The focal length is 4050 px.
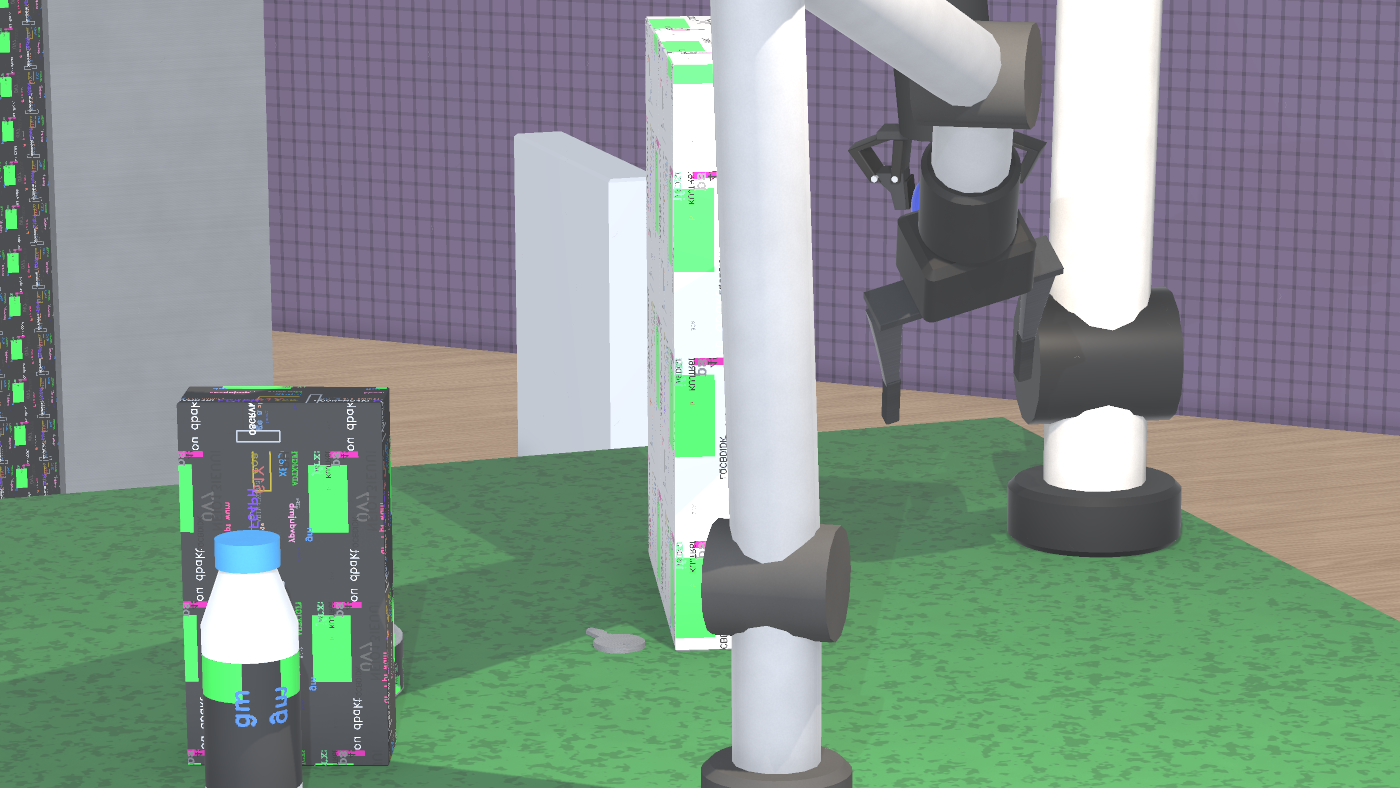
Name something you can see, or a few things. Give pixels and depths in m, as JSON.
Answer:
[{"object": "key", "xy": [615, 642], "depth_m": 2.157}]

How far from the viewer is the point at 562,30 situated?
5903 millimetres

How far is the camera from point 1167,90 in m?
5.528

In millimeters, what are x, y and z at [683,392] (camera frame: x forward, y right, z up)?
(2122, -9, 1)

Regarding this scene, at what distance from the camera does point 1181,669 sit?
83.25 inches

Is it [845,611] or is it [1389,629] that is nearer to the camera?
[845,611]

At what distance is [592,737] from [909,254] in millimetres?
313

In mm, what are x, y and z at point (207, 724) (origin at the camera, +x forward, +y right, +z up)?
(1865, -227, -152)

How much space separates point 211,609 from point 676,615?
361 millimetres

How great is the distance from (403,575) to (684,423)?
0.258 meters

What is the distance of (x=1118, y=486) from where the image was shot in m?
2.353

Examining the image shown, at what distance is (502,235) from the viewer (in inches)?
236.70

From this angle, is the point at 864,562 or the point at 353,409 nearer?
the point at 353,409

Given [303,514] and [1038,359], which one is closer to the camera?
[303,514]

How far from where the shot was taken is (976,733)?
2.005 meters

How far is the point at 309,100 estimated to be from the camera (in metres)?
6.108

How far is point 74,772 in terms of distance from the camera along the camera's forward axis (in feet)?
6.392

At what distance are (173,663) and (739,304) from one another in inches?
19.80
